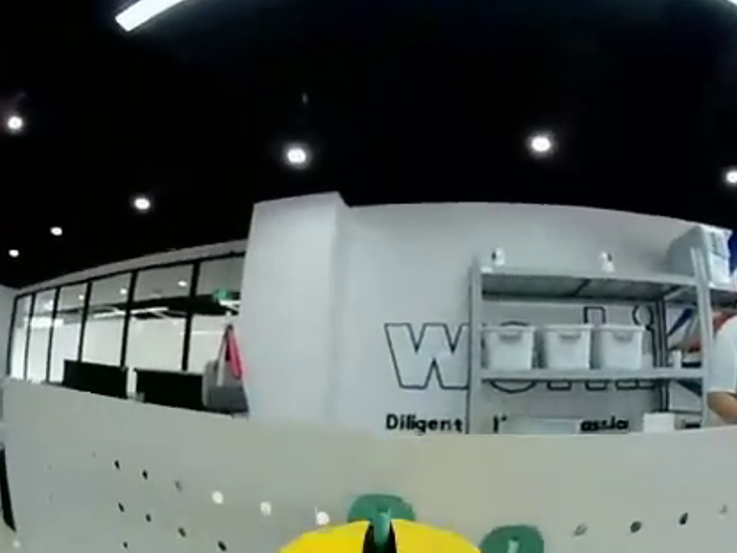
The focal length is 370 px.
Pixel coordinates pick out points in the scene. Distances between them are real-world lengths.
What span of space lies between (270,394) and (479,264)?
1574mm

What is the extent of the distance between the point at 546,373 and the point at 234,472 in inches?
77.69

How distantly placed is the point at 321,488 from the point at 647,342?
2.884m

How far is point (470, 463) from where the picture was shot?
11.8 centimetres

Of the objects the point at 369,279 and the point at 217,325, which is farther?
the point at 217,325

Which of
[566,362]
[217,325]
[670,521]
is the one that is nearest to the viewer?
[670,521]

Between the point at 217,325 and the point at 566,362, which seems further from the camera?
the point at 217,325

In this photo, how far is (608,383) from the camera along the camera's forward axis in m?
2.112

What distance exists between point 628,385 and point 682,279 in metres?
0.850

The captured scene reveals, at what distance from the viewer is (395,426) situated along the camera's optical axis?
2.390 meters

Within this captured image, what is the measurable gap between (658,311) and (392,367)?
205.8 centimetres

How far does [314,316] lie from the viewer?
8.126ft

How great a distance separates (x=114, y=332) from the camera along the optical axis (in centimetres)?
391.7

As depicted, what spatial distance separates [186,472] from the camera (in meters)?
0.143

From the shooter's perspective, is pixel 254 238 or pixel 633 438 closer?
pixel 633 438

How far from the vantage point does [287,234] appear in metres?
2.731

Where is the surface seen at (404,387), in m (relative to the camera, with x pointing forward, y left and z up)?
(2.460, -0.248, -0.750)

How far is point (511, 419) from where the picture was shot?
2.184 metres

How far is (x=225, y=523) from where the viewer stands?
132mm

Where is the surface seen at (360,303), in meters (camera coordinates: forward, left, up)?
(2.725, 0.058, -0.199)

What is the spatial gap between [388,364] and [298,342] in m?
0.639

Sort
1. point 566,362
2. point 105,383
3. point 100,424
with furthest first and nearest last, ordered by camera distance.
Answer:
point 105,383 > point 566,362 > point 100,424

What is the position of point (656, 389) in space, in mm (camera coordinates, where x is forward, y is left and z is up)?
(2004, -2060, -693)
